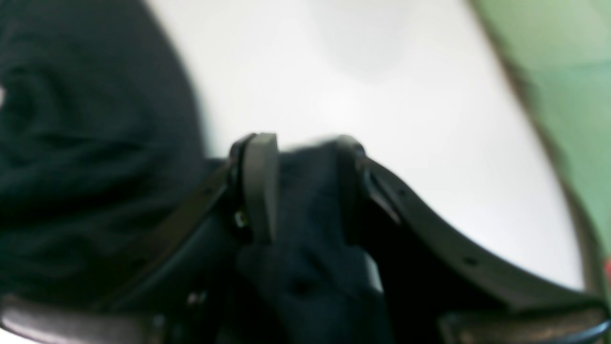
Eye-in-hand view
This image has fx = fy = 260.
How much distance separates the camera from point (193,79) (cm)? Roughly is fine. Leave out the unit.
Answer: 18
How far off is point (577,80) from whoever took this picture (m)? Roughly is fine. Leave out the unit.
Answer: 0.20
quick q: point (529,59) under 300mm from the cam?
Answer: yes
